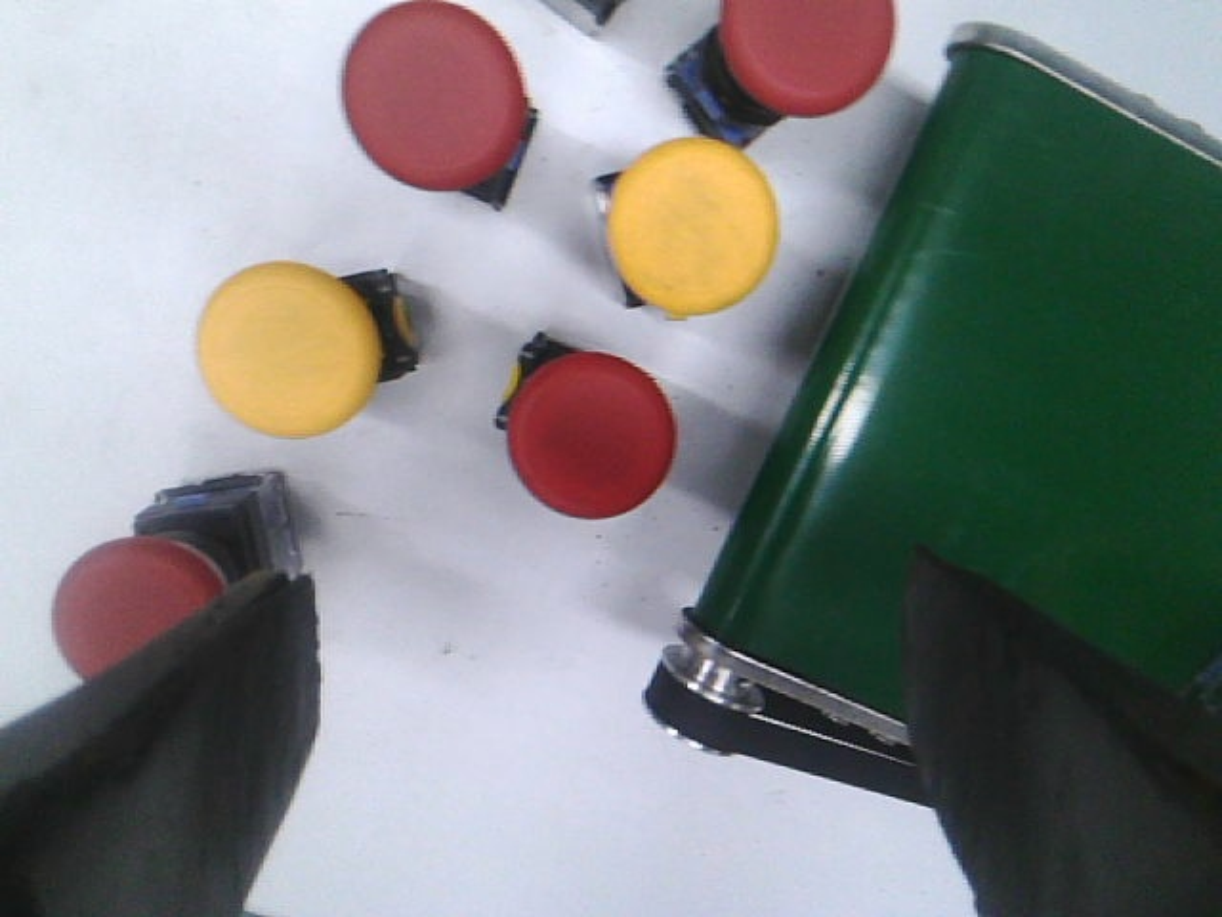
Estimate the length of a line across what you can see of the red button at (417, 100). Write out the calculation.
Real size ≈ 3.6 cm
Edge pixels: (350, 123), (517, 68)
Size in pixels = √((517 − 350)² + (123 − 68)²) = 176 px
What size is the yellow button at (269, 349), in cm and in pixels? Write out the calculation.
Real size ≈ 3.7 cm
Edge pixels: (199, 349), (380, 349)
Size in pixels = 380 − 199 = 181 px
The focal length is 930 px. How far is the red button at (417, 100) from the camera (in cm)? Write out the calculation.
Distance = focal length × real size ÷ size in pixels = 930 × 3.6 ÷ 176 = 19.0 cm
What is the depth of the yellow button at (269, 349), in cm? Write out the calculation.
Distance = focal length × real size ÷ size in pixels = 930 × 3.7 ÷ 181 = 19.0 cm
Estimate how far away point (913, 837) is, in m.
0.316
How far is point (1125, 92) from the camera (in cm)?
21.2
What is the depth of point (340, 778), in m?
0.295
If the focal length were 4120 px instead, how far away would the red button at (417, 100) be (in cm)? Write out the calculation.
Distance = focal length × real size ÷ size in pixels = 4120 × 3.6 ÷ 176 = 84.3 cm
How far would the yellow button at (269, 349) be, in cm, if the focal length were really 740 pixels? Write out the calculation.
Distance = focal length × real size ÷ size in pixels = 740 × 3.7 ÷ 181 = 15.1 cm
